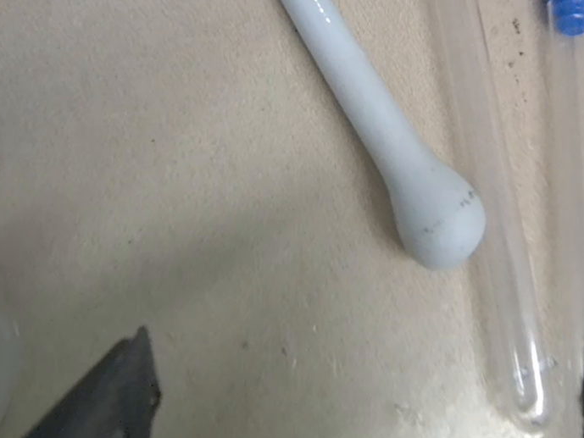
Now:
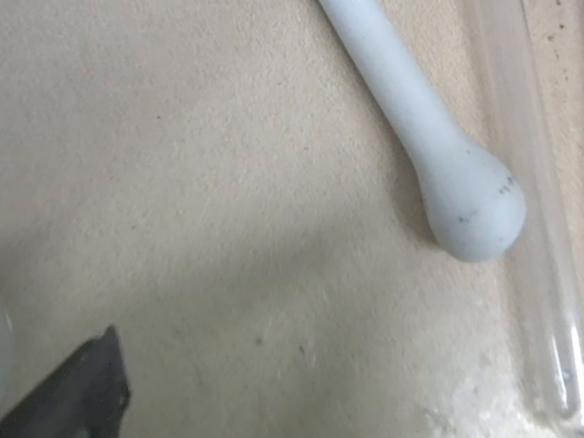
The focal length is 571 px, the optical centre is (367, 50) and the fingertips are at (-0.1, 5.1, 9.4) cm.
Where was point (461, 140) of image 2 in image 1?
[427, 159]
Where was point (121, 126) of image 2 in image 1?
[118, 149]
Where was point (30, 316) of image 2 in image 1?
[35, 324]
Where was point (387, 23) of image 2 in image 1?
[361, 52]
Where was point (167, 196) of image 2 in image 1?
[160, 213]
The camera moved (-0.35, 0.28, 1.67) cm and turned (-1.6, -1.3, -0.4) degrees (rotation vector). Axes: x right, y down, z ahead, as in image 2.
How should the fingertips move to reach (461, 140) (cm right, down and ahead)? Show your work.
Same point in image 1: (427, 159)
Lens distortion: small
Without the rotation = (427, 159) rotated by (1.6, 1.3, 0.4) degrees = (439, 143)
Shift in x = 439 - 461 = -22 px
Pixels from centre = 439 - 367 = 72 px
Depth = (focal length · move right - pixels from centre · move ahead) / shift = (571 · (-0.35) - 72 · 1.67) / (-22) = (-199.85 - 120.24) / (-22) = -320.09 / (-22) = 14.5 cm
Right of the camera ≈ 2.4 cm
Down from the camera ≈ 2.1 cm
Offset = (right, down, depth) - fingertips = (2.4, 2.1, 14.5) - (-0.1, 5.1, 9.4) = (2.5, -3.0, 5.1) cm
Between the fingers? no
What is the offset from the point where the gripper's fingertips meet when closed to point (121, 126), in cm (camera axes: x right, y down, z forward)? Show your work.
Same point in image 1: (118, 149)
Lens distortion: small
Without the rotation = (118, 149) rotated by (1.6, 1.3, 0.4) degrees = (134, 130)
Shift in x = 134 - 121 = 13 px
Pixels from centre = 134 - 367 = -233 px
Depth = (focal length · move right - pixels from centre · move ahead) / shift = (571 · (-0.35) - (-233) · 1.67) / 13 = (-199.85 - (-389.11)) / 13 = 189.26 / 13 = 14.6 cm
Right of the camera = (x - centre x) · depth / focal length = (121 - 367) · 14.6 / 571 = -6.3 cm
Down from the camera = (y - centre y) · depth / focal length = (126 - 50) · 14.6 / 571 = 1.9 cm
Offset = (right, down, depth) - fingertips = (-6.3, 1.9, 14.6) - (-0.1, 5.1, 9.4) = (-6.2, -3.2, 5.2) cm
Between the fingers? no
